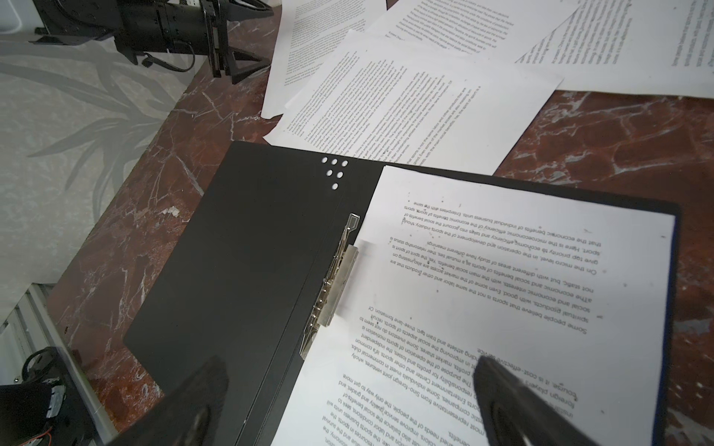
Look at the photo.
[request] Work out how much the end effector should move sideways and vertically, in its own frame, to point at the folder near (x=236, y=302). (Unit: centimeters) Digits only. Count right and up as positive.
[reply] -12.2, -11.3
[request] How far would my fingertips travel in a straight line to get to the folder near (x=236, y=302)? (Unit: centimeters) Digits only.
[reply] 22.8
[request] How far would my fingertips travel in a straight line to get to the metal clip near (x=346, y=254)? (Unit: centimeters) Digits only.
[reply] 13.4
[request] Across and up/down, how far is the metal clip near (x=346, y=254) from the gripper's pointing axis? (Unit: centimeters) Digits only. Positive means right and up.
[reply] 0.1, -3.6
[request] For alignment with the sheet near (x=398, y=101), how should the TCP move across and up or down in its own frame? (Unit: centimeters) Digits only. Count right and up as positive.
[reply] 6.4, 7.6
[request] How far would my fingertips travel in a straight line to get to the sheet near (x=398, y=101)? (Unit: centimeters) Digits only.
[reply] 29.0
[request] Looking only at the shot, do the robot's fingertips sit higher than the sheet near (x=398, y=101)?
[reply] no
